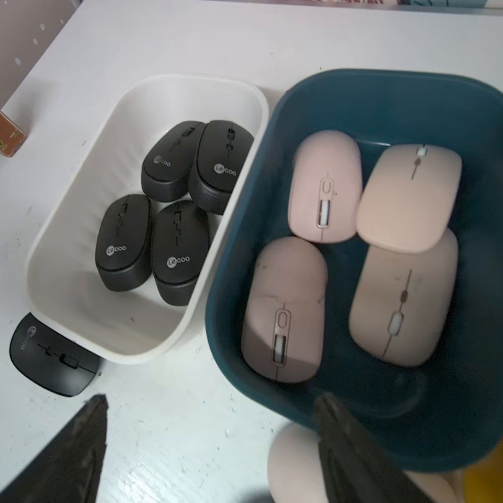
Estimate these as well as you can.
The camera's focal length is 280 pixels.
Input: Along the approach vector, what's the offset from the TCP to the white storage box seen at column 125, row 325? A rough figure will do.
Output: 15 cm
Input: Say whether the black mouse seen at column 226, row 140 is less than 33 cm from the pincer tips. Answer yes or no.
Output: Yes
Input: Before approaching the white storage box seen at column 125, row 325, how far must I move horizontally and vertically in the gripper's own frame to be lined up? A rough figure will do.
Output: 8 cm left / 9 cm down
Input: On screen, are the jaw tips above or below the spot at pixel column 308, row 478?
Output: Above
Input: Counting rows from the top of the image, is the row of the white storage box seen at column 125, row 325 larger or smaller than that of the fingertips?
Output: Smaller
